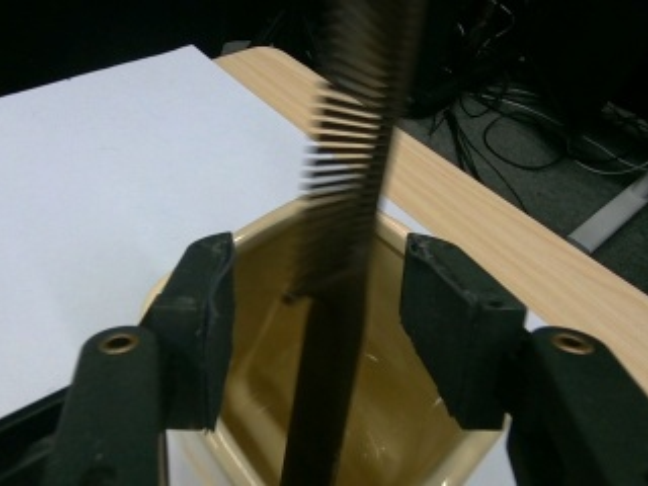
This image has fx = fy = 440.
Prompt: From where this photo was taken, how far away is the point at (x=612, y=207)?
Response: 1.34m.

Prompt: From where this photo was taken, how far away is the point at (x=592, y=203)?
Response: 1.38m.

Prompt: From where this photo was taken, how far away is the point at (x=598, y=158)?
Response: 1.51m.

